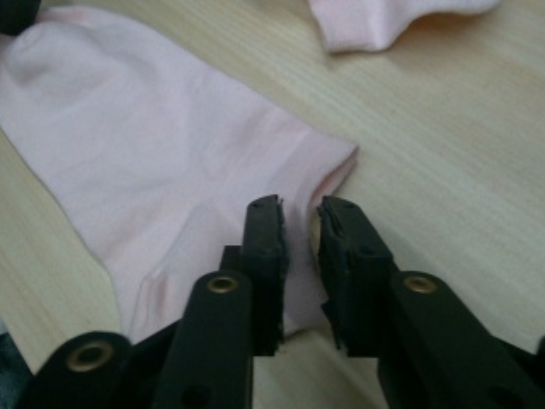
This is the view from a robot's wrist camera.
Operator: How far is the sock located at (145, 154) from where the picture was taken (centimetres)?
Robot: Around 13.9 centimeters
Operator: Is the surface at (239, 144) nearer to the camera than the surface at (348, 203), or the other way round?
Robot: The surface at (348, 203)
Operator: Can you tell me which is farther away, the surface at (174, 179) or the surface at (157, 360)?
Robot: The surface at (174, 179)
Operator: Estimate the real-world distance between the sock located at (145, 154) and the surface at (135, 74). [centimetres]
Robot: Around 3.6 centimeters
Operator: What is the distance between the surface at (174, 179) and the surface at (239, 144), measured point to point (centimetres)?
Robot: Around 2.7 centimeters
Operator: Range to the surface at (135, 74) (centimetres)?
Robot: Around 14.9 centimeters
